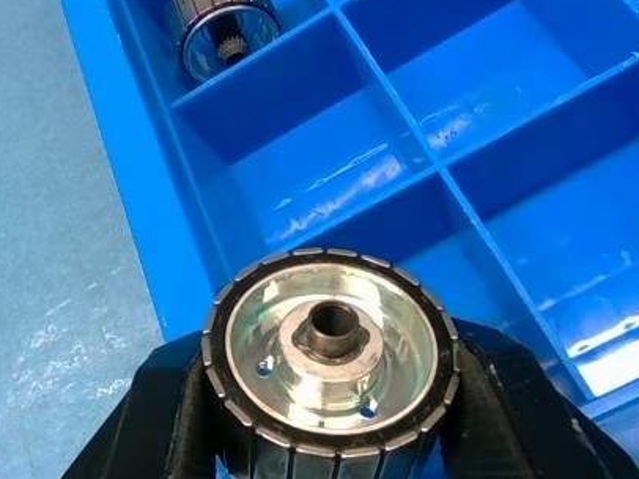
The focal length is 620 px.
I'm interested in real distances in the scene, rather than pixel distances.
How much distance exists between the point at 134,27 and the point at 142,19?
1.2cm

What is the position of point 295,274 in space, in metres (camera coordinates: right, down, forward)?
(-0.004, 0.006, 0.101)

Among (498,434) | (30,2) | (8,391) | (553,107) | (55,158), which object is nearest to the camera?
(498,434)

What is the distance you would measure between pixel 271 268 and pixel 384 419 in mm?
31

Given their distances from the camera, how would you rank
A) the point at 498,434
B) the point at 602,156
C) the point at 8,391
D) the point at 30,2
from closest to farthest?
the point at 498,434, the point at 602,156, the point at 8,391, the point at 30,2

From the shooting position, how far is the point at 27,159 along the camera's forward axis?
9.60 inches

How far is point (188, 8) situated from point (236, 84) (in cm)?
3.1

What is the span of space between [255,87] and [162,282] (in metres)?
0.08

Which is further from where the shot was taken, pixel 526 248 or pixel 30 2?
pixel 30 2

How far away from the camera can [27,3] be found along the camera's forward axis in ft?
0.95

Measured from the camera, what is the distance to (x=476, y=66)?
0.19 meters

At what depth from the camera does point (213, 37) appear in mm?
188

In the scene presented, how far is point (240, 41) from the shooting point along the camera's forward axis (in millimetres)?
191

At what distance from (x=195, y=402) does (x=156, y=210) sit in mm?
65

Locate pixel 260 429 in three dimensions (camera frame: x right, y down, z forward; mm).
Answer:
(-8, 25, 81)

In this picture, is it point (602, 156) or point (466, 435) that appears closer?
point (466, 435)

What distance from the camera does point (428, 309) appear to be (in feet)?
0.31

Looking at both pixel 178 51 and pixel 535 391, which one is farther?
pixel 178 51

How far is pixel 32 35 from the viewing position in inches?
10.90

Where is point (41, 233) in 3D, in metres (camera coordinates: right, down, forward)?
(-0.106, -0.002, 0.225)

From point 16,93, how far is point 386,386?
242mm

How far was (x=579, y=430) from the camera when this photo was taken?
0.236 feet

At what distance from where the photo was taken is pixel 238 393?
8.5 centimetres
